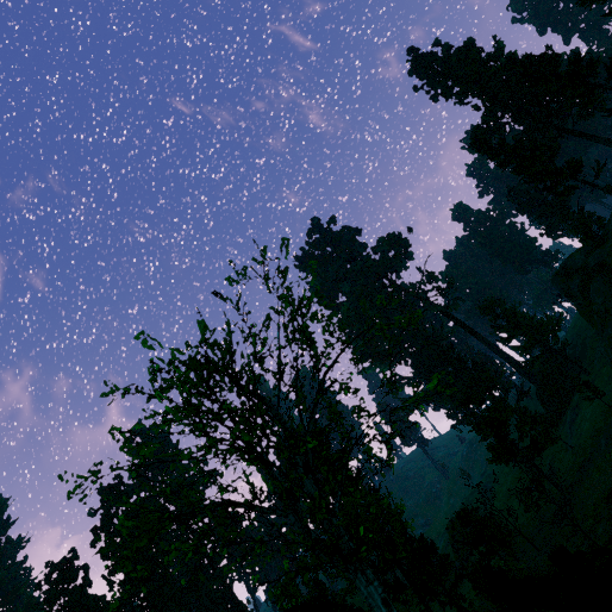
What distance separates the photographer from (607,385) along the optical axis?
143 ft

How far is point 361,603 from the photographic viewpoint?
73.2 m

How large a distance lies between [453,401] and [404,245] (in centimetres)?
2883

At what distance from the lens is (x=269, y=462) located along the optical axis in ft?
40.7

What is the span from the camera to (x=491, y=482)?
232 feet

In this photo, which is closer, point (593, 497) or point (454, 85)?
point (593, 497)

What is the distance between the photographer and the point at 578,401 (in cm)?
4925

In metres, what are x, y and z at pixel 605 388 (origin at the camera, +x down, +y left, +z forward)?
(8.92, -33.09, 43.00)

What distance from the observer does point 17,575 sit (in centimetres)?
8197

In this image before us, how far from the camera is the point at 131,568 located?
12466 mm

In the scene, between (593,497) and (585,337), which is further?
(585,337)

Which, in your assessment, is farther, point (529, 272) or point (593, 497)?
point (529, 272)

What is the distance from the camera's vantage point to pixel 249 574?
275ft

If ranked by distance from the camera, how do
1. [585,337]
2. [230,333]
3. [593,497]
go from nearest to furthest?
[230,333], [593,497], [585,337]

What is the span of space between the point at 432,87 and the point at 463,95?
8.21m

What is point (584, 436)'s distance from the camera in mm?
37853

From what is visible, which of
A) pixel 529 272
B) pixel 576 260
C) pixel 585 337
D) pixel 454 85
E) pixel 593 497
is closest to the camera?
pixel 593 497

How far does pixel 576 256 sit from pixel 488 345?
33.3 m

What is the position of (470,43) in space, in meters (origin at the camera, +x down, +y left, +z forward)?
(-40.18, -24.99, 55.08)

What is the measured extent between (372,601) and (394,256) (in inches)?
2587

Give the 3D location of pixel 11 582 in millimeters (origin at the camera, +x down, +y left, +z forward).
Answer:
(55097, 59434, 81161)

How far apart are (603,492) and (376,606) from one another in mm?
24189

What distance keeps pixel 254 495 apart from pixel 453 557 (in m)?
61.0
